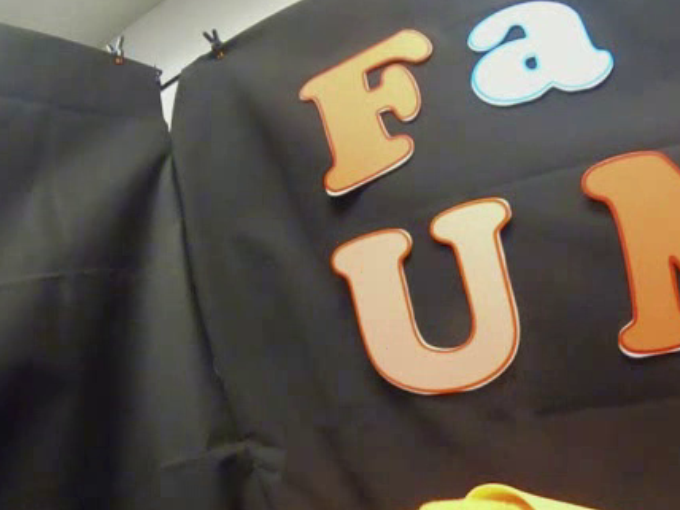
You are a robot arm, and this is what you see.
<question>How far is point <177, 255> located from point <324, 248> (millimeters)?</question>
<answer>345 millimeters</answer>
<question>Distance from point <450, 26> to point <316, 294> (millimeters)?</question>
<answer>666 millimeters</answer>
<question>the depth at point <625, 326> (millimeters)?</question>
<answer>653 millimeters</answer>
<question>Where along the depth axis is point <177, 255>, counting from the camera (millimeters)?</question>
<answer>1106 millimeters</answer>
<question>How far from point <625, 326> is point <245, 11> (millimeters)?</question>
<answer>1386 millimeters</answer>
